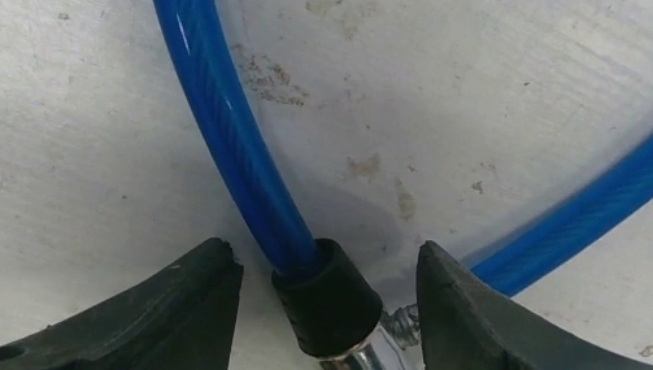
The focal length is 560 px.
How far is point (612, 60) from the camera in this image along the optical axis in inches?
5.65

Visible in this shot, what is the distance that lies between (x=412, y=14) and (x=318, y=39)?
0.90 inches

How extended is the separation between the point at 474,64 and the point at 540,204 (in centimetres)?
4.7

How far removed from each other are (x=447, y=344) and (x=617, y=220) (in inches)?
3.28

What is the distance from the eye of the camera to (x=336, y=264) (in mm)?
139

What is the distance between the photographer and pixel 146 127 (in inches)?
5.38

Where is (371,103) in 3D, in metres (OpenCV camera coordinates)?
(0.011, -0.020, 0.141)

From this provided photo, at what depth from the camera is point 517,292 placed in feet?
0.527

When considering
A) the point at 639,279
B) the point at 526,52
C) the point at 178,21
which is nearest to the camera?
the point at 178,21

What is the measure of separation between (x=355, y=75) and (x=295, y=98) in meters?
0.016

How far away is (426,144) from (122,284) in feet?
0.295

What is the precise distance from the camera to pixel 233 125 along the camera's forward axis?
124mm

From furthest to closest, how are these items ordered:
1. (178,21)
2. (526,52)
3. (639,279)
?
(639,279) > (526,52) > (178,21)

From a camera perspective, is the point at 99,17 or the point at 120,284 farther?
the point at 120,284

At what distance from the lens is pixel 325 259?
0.142 meters

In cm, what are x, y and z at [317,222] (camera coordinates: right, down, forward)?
(-0.2, 1.0, 15.2)

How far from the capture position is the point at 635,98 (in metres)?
0.149

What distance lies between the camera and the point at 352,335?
0.460ft

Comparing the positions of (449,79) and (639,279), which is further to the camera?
(639,279)

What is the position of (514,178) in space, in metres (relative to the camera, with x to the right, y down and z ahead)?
(0.052, -0.002, 0.154)

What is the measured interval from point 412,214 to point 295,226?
37 mm

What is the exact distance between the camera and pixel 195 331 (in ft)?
0.363
